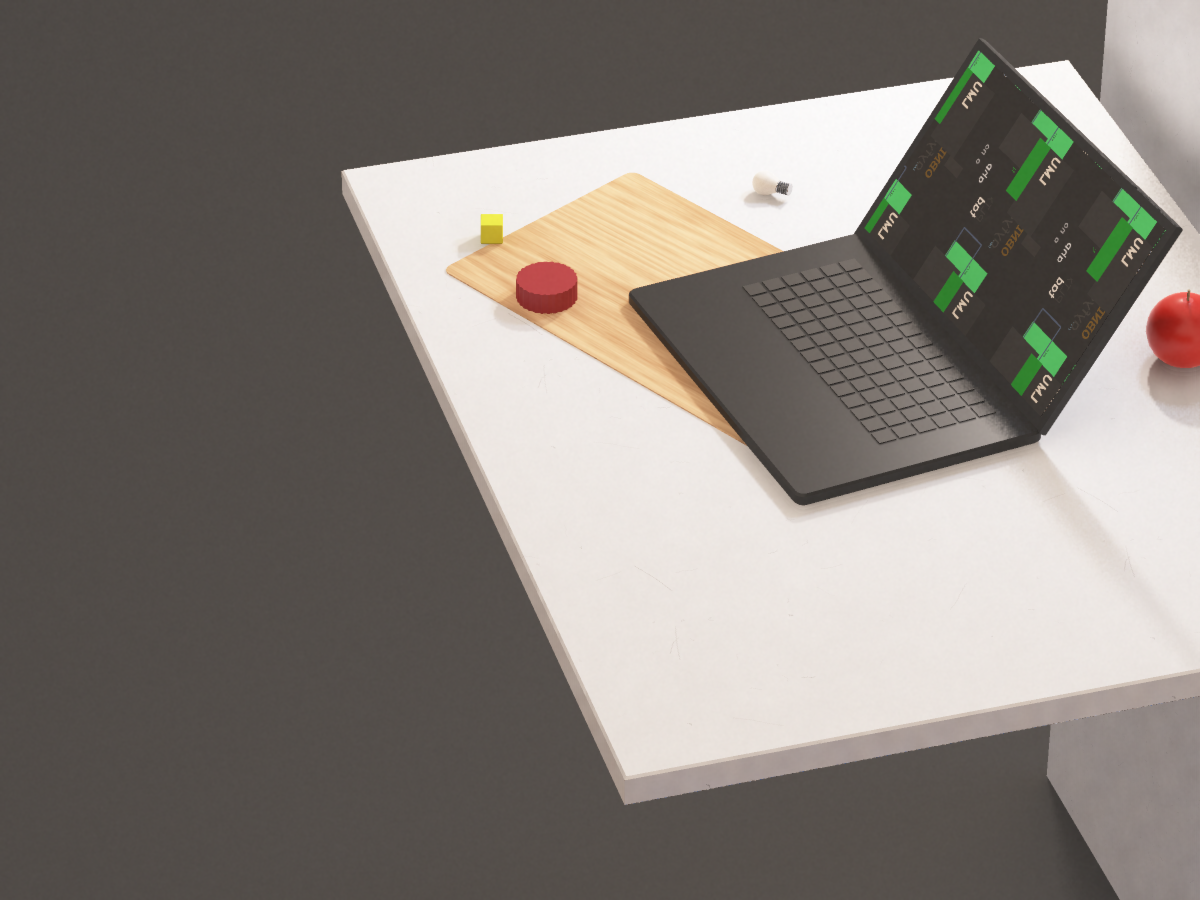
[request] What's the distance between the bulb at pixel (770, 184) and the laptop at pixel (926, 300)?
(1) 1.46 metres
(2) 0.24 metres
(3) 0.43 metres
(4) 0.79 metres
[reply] 2
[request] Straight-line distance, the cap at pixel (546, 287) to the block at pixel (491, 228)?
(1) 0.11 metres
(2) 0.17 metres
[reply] 1
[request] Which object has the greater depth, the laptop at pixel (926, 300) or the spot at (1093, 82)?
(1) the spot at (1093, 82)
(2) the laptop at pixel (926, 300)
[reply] 1
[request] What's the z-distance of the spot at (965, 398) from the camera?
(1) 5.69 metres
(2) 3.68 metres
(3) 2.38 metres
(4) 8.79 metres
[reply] 2
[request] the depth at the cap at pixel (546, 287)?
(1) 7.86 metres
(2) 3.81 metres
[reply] 2
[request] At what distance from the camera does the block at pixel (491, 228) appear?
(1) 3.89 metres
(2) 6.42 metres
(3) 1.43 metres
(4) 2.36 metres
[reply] 1
